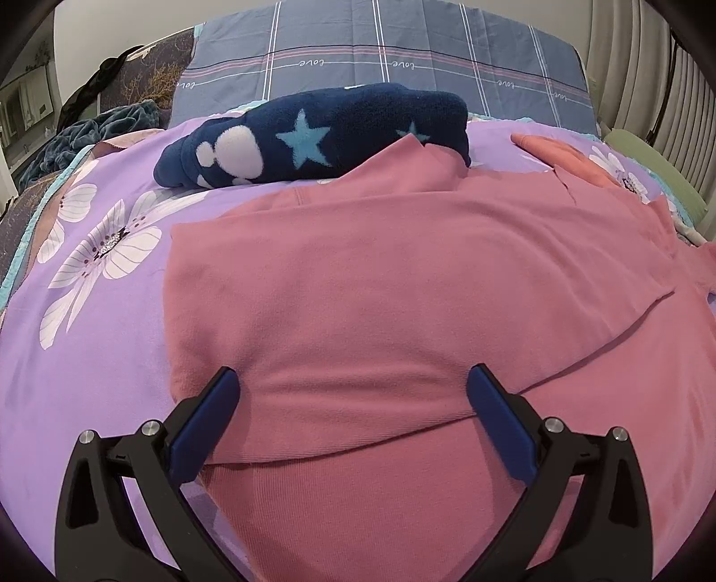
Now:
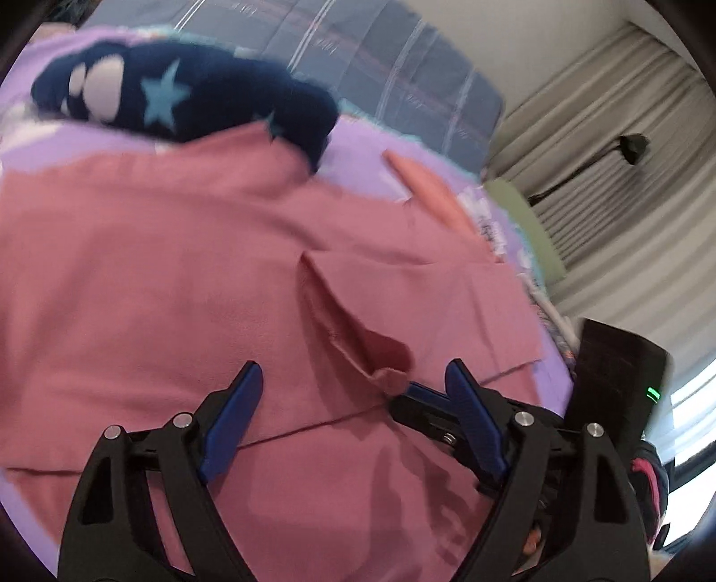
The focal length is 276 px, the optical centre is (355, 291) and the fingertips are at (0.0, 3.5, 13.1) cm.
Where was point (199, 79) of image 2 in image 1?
[331, 115]
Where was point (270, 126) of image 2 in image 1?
[416, 134]
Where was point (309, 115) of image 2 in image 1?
[446, 115]
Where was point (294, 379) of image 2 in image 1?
[520, 336]
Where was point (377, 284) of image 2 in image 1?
[566, 238]
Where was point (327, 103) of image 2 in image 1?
[457, 99]
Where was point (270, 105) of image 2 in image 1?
[407, 117]
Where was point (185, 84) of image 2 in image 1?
[320, 123]
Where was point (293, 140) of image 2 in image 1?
[439, 143]
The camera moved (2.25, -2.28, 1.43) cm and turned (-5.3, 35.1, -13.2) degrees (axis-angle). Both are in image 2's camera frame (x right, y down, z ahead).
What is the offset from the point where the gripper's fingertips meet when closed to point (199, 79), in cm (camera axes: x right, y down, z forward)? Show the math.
In image 1: (331, 115)
Lens distortion: too large to triangulate
Depth ≈ 13.4 cm
Right of the camera ≈ -11.6 cm
Down from the camera ≈ -15.7 cm
From the fingertips = (right, down, depth) - fingertips = (-11.6, -15.7, 13.4) - (0.0, 3.5, 13.1) = (-11.6, -19.2, 0.3) cm
Would closing now pinch that exact spot? no
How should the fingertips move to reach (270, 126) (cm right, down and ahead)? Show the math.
In image 1: (416, 134)
Lens distortion: too large to triangulate
Depth ≈ 16.4 cm
Right of the camera ≈ -6.1 cm
Down from the camera ≈ -11.7 cm
From the fingertips = (right, down, depth) - fingertips = (-6.1, -11.7, 16.4) - (0.0, 3.5, 13.1) = (-6.1, -15.2, 3.3) cm
Would closing now pinch that exact spot? no
